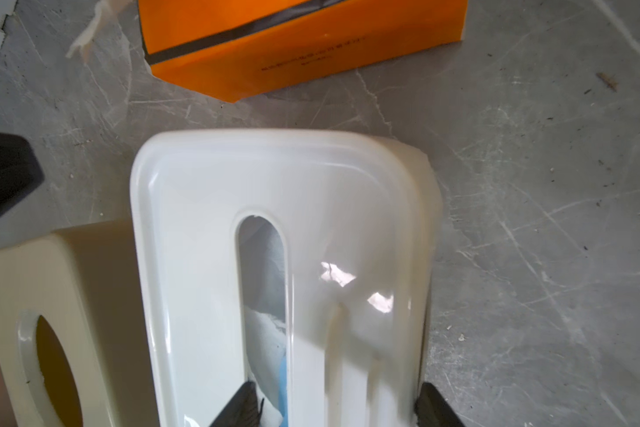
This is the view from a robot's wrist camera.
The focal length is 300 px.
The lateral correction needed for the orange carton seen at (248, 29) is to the left.
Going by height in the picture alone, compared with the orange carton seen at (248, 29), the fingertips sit lower.
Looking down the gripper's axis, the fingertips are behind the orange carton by 101 mm.
